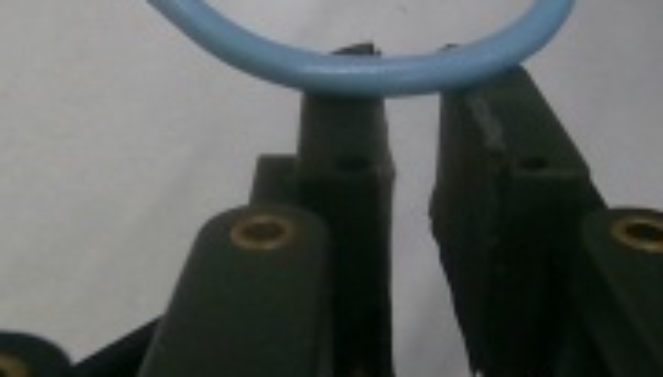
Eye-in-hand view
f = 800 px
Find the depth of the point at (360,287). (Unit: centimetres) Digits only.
8.7
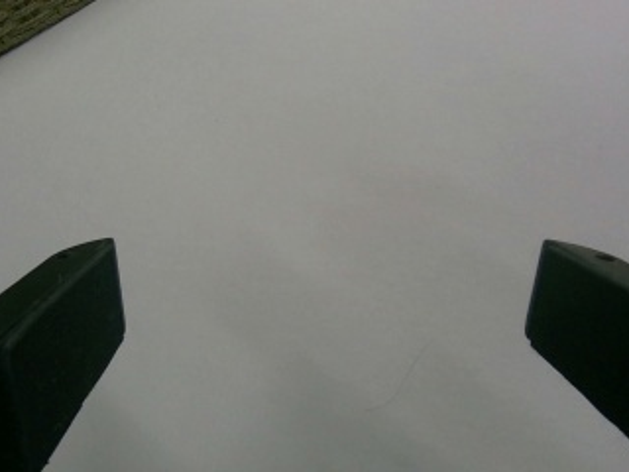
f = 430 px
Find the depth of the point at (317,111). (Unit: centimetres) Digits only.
27.1
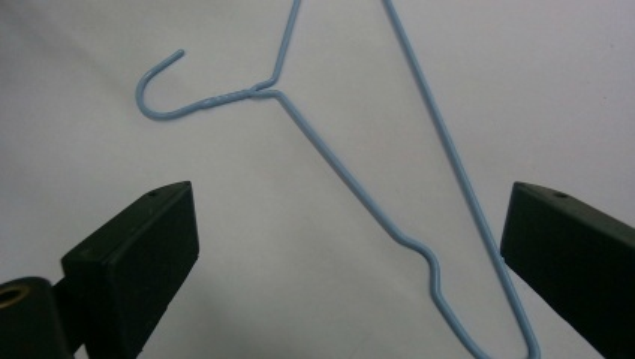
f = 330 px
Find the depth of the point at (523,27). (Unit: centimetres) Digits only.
24.2
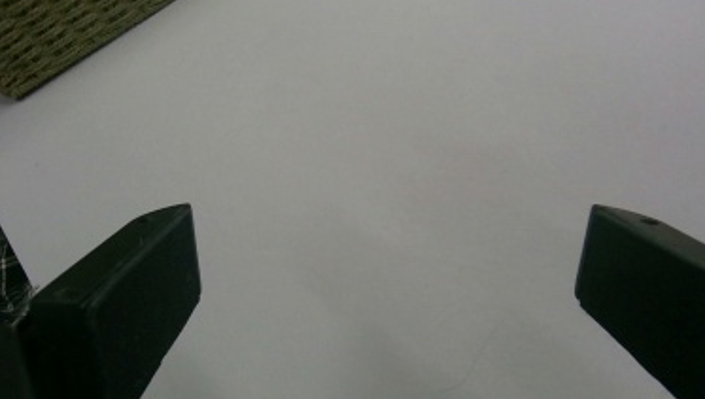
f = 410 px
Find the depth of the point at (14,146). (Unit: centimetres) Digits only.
31.5
